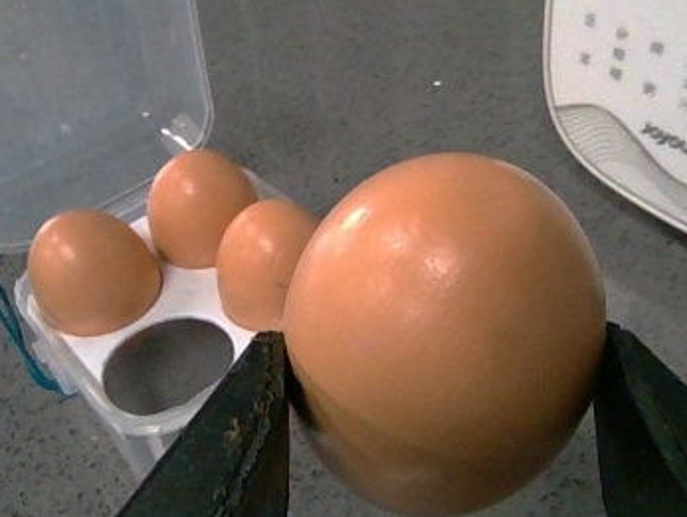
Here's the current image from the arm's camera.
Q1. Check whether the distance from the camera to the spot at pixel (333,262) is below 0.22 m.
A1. Yep.

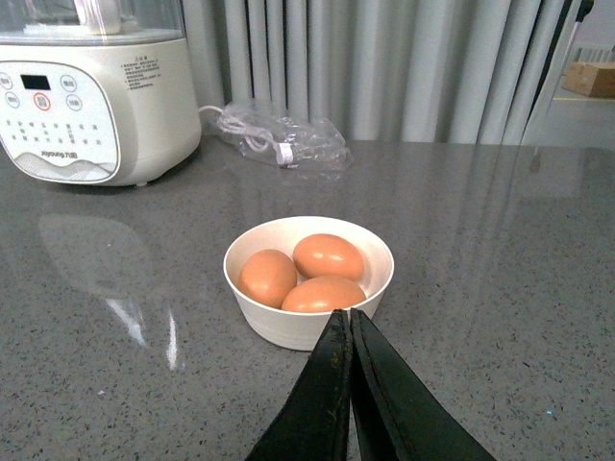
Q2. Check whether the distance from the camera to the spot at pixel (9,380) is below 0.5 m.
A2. Yep.

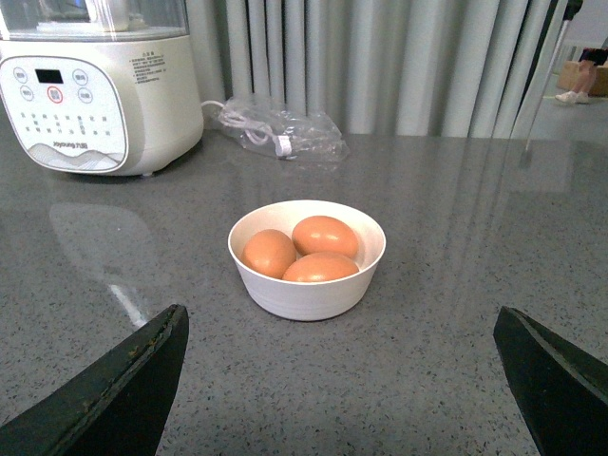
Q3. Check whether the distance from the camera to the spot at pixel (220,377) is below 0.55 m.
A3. Yep.

